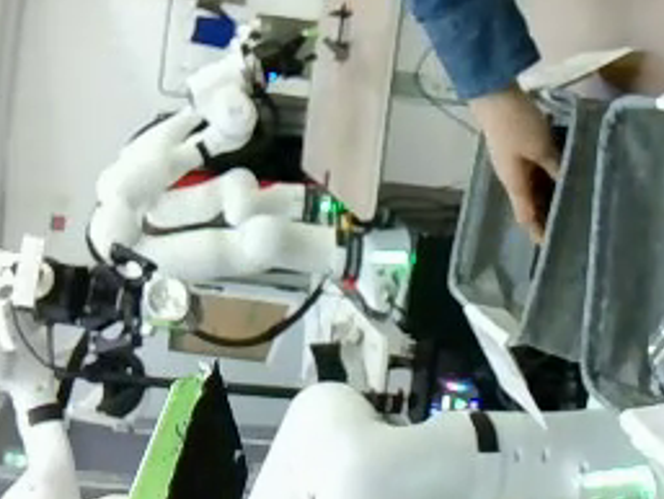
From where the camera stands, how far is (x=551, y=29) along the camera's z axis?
103.6cm

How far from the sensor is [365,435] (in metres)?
0.985

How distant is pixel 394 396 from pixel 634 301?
1503 millimetres

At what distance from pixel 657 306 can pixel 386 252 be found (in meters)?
1.411

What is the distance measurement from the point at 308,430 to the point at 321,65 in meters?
1.879

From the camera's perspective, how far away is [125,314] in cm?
111.8

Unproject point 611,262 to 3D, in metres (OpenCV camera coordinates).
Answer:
(0.206, 0.011, 0.680)

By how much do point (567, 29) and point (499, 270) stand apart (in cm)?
27.5

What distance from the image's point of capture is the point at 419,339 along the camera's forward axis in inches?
83.25

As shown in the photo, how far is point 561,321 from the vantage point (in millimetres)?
737

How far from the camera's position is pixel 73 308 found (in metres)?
1.073

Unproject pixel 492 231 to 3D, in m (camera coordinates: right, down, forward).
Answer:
(0.174, -0.019, 1.019)

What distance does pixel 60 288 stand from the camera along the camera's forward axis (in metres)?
1.065

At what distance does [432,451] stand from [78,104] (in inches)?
193.54

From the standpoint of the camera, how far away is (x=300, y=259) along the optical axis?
216.0 cm

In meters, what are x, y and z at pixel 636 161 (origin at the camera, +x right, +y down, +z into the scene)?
(0.222, -0.063, 0.664)

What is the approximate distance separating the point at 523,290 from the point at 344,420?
0.236 metres

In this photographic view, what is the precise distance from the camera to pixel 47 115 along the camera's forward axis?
548.6 centimetres
